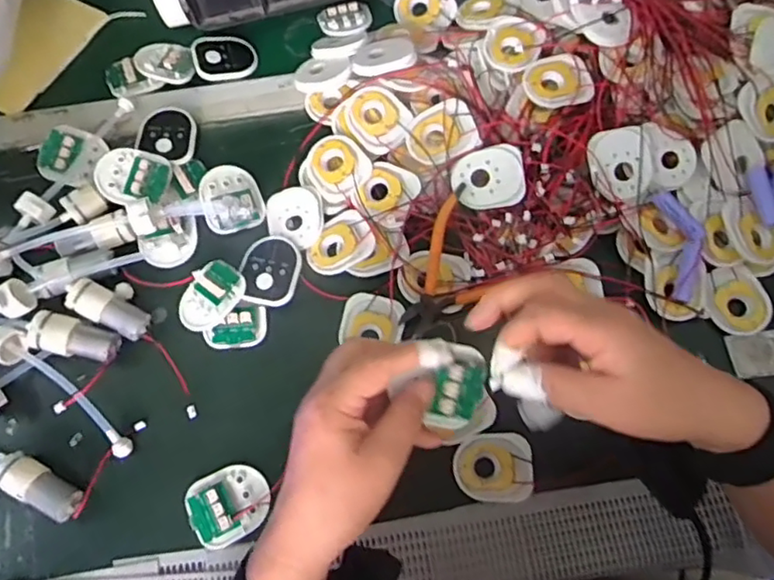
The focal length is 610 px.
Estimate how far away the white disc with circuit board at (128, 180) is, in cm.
52.0
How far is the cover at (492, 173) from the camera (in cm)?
50.0
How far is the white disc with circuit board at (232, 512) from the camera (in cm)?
45.5
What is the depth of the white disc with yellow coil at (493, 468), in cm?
46.2
